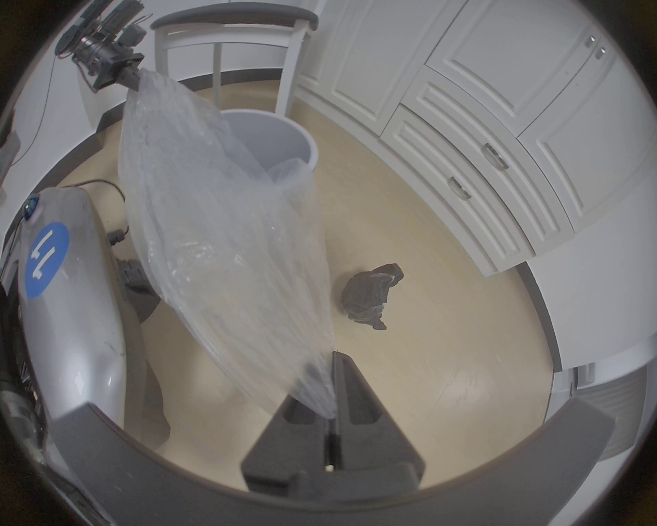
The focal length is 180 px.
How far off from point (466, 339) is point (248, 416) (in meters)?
0.67

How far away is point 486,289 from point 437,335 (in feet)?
1.45

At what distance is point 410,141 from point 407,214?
31.1 cm

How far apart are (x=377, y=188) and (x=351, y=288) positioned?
0.48 metres

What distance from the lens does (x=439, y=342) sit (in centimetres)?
44.7

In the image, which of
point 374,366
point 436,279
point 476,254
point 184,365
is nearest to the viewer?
point 184,365

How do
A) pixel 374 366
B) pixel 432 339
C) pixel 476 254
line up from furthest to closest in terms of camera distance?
pixel 476 254 → pixel 432 339 → pixel 374 366

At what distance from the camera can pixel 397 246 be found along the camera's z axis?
0.54 meters

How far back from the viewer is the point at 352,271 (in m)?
0.45

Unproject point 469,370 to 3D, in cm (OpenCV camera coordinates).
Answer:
(47.4, 35.9, 44.3)

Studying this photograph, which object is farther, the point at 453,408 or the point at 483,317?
the point at 483,317

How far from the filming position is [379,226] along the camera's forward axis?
54.6cm

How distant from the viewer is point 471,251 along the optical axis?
65.2cm

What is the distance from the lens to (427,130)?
52.0 centimetres

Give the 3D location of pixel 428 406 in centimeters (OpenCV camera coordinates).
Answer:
(27.1, 38.7, 36.1)

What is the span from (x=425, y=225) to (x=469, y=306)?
35.8 cm

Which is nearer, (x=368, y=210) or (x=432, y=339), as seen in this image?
(x=432, y=339)

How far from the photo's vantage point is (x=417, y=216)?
64.4cm

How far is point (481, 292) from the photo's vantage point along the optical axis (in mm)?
610

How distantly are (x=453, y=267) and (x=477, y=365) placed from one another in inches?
14.75

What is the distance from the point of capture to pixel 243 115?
9.20 inches

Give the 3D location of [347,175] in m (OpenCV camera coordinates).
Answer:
(0.070, -0.323, 0.609)
